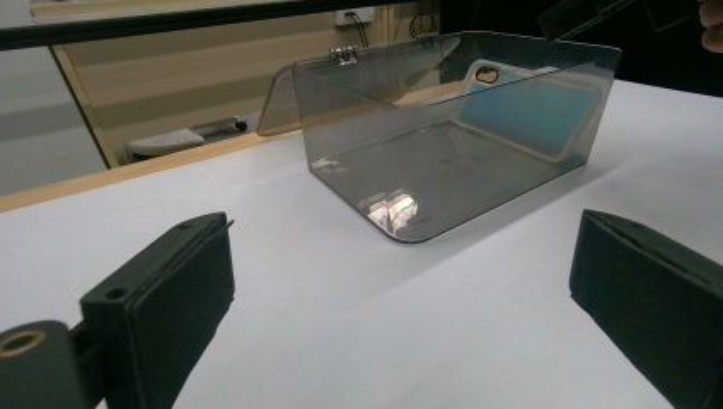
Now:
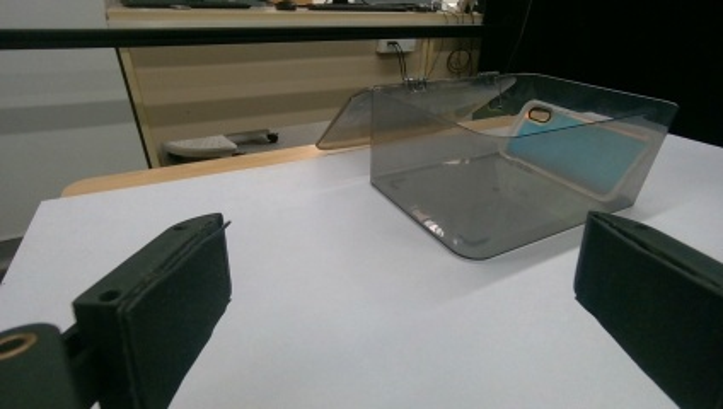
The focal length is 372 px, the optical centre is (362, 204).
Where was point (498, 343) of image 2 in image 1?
[430, 338]
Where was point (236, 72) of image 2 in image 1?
[187, 61]
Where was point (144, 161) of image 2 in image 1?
[102, 165]
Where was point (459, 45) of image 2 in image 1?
[420, 9]
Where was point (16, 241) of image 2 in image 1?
out of view
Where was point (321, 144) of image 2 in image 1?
[260, 130]
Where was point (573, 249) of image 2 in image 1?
[520, 220]
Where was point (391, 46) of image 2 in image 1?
[349, 18]
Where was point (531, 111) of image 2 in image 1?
[478, 72]
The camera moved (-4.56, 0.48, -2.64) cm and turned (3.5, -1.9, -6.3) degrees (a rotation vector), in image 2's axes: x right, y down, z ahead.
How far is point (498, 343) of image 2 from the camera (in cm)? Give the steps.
Same point in image 1: (430, 338)
Lens distortion: small
With the camera's turn undone = (430, 338) rotated by (-3.5, 1.9, 6.3) degrees = (428, 373)
Shift in x = 428 - 498 = -70 px
Pixels from centre = 428 - 362 = 66 px
Depth = (focal length * move right - pixels from centre * move ahead) / shift = (372 * (-4.56) - 66 * (-2.64)) / (-70) = (-1696.32 - (-174.24)) / (-70) = -1522.08 / (-70) = 21.7 cm
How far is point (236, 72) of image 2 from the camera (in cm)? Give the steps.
Same point in image 1: (187, 61)
Lens distortion: small
With the camera's turn undone = (187, 61) rotated by (-3.5, 1.9, 6.3) degrees = (220, 71)
Shift in x = 220 - 236 = -16 px
Pixels from centre = 220 - 362 = -142 px
Depth = (focal length * move right - pixels from centre * move ahead) / shift = (372 * (-4.56) - (-142) * (-2.64)) / (-16) = (-1696.32 - 374.88) / (-16) = -2071.2 / (-16) = 129.4 cm
